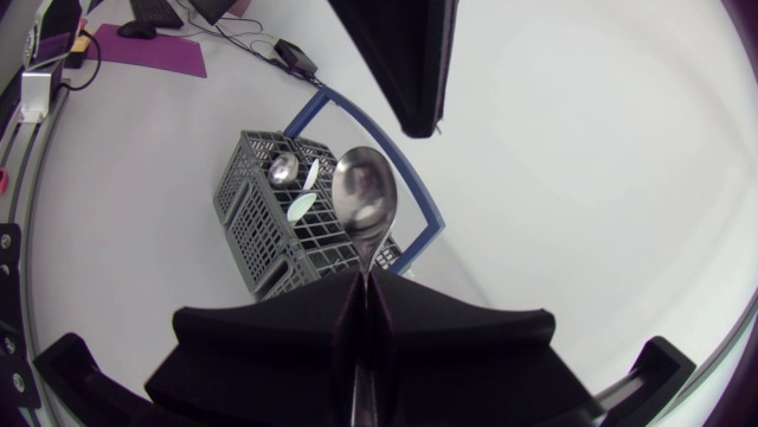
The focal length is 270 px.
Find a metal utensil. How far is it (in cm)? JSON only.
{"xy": [282, 171], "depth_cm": 25.7}
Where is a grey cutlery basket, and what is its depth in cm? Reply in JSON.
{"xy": [286, 254], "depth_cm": 23.6}
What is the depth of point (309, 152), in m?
0.357
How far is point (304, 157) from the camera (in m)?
0.336
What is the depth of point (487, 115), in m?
0.708
